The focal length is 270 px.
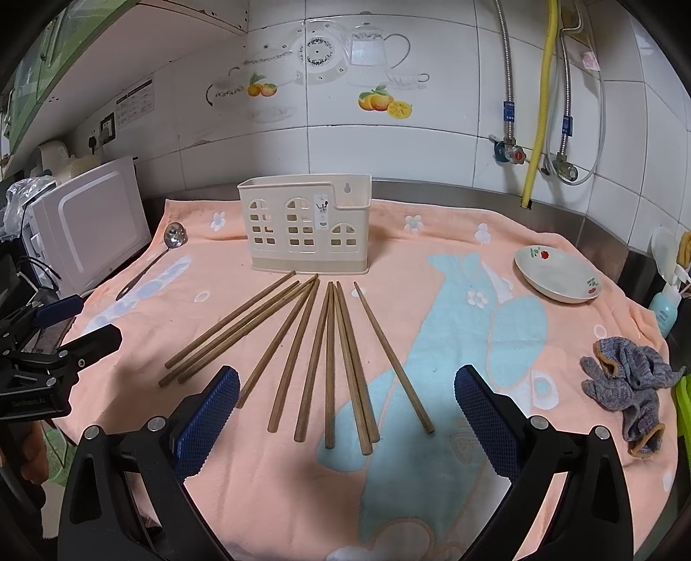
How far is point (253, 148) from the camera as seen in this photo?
1.561ft

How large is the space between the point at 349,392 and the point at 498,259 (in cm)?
38.9

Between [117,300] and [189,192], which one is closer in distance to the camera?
[117,300]

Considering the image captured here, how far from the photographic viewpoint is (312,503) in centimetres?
15.0

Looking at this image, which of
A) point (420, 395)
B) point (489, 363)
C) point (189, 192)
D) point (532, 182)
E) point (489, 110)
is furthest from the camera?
point (189, 192)

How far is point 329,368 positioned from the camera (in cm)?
25.6

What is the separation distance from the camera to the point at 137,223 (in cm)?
48.8

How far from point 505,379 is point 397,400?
4.81 inches

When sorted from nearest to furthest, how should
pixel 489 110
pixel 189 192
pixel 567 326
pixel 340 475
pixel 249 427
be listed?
pixel 340 475 < pixel 249 427 < pixel 567 326 < pixel 489 110 < pixel 189 192

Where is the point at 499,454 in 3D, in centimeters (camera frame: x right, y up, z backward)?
(4.9, -5.1, -6.3)

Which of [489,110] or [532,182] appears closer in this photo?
[489,110]

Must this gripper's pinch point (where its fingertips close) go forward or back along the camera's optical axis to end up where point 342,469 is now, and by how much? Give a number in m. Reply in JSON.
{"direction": "forward", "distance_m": 0.045}

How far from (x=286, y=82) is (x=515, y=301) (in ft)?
1.86

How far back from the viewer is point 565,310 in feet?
1.02

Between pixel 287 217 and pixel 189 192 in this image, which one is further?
pixel 189 192

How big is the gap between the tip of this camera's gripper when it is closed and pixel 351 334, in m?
0.17

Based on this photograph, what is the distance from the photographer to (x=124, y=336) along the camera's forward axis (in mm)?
285

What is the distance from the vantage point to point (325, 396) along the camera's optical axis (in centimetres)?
23.1

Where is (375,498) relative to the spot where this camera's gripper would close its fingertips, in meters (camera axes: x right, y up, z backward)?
(0.022, -0.115, -0.024)

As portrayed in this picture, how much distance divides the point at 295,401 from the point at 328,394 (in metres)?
0.03

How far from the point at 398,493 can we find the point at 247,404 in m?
0.15

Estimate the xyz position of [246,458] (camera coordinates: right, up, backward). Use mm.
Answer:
(-81, -136, -179)

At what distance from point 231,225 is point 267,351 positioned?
0.37 metres

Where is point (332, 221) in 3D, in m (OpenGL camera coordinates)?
(-0.016, 0.101, -0.361)

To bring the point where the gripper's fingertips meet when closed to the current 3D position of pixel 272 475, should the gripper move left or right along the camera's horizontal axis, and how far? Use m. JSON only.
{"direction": "left", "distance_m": 0.058}

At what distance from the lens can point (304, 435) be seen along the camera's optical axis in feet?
0.65

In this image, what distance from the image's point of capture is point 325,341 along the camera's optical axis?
0.966 ft
